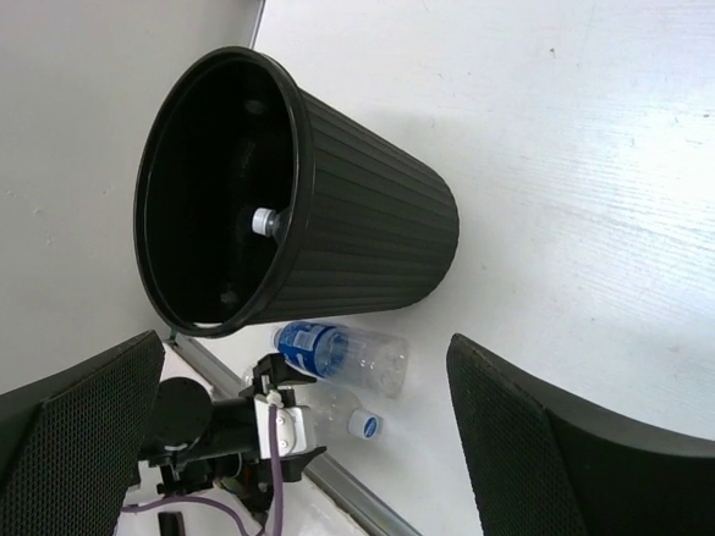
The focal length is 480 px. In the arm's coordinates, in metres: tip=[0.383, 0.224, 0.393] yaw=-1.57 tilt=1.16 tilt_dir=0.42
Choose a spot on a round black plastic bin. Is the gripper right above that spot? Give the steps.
Round black plastic bin: at (241, 142)
Where the gripper would land: (609, 338)
Error right in the image ≈ -0.280 m
Error up in the image ≈ 0.197 m
Image right, in the arm's axes = (cos(yaw), sin(yaw)) = (cos(-1.57), sin(-1.57)) = (0.001, -1.000)
Image up, in the arm's axes = (-sin(yaw), cos(yaw)) = (1.000, 0.001)
Move = error right × image right + error up × image up = -0.280 × (0.001, -1.000) + 0.197 × (1.000, 0.001) = (0.197, 0.280) m
New position = tip + move = (0.383, 0.224) + (0.197, 0.280) = (0.580, 0.504) m
Length of the move = √(0.197² + 0.280²) = 0.342 m
Lined up (within 0.02 m)? 0.342 ≥ 0.02, so no
